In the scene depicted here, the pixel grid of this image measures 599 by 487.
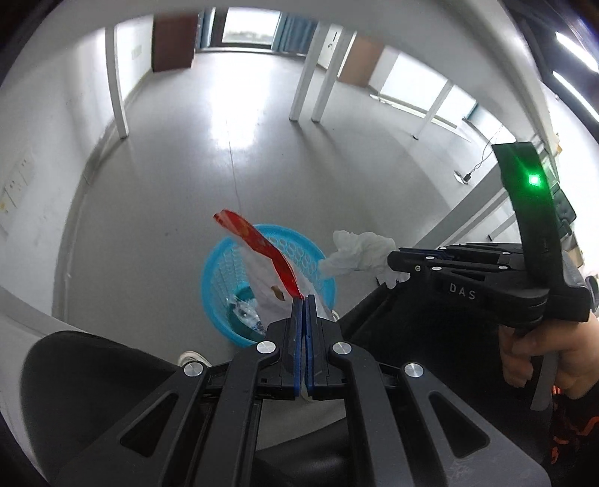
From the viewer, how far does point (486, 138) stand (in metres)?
3.237

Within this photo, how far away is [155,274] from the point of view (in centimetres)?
61.9

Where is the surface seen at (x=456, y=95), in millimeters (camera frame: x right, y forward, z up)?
(2157, 2153, 2146)

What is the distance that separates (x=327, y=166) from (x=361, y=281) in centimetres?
61.6

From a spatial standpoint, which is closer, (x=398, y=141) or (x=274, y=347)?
(x=274, y=347)

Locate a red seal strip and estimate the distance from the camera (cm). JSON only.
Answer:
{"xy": [261, 247], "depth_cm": 15.0}

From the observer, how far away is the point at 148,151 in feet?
2.857

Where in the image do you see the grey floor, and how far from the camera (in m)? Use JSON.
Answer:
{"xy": [187, 169], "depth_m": 0.871}

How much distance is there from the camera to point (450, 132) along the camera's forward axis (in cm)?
245.5

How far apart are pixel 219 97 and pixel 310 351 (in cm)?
172.1

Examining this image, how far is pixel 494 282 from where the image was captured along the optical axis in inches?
3.65

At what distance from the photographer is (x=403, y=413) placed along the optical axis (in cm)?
5.5

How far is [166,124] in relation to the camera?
1009 mm

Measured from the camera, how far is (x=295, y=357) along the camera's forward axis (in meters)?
0.082

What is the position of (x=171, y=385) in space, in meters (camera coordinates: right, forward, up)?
(-0.044, 0.057, -0.046)

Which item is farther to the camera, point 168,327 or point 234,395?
point 168,327

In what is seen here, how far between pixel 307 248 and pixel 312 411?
466 mm

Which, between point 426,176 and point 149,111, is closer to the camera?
point 149,111

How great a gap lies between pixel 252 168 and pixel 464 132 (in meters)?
3.848
